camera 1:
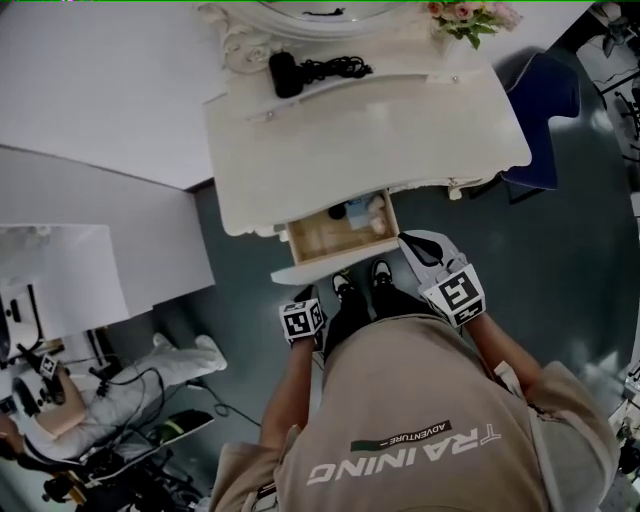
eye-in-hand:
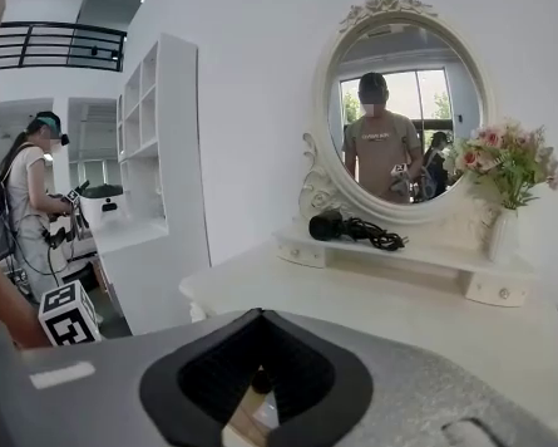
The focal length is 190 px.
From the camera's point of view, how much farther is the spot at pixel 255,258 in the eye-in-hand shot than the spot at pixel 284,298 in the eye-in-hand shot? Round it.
0.22 m.
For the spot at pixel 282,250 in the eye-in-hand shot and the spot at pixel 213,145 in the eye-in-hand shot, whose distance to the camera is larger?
The spot at pixel 213,145 in the eye-in-hand shot.
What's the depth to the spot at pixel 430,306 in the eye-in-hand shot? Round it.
0.35 m.
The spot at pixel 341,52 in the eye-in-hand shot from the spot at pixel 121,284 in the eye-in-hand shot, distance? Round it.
1.28 m.
